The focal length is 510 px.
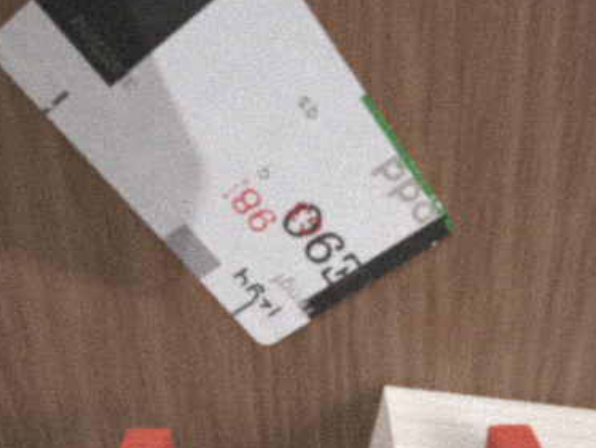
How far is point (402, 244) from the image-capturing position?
11.1cm

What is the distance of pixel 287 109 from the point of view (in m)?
0.100

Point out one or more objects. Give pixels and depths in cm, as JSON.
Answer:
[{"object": "card", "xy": [220, 107], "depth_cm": 10.1}]

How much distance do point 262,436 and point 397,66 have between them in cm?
10.0

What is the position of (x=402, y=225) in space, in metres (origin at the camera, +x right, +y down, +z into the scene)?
(0.023, 0.000, 0.109)

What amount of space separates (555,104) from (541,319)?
51 millimetres

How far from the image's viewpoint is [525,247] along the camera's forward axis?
0.363 feet

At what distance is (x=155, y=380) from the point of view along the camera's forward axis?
0.130 m

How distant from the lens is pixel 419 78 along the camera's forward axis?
0.098m

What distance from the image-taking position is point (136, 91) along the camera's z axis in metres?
0.100

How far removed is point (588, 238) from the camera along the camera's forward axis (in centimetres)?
10.9

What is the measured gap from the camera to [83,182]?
109mm

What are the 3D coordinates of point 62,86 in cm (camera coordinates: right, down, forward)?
(-4.6, -2.7, 10.1)
